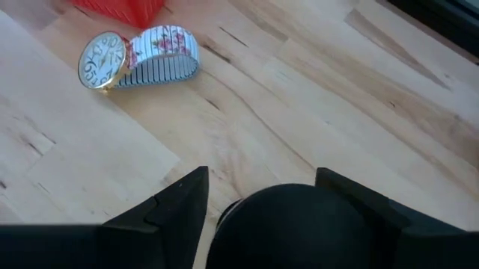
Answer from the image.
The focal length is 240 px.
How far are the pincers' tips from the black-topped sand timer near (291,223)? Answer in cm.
4.6
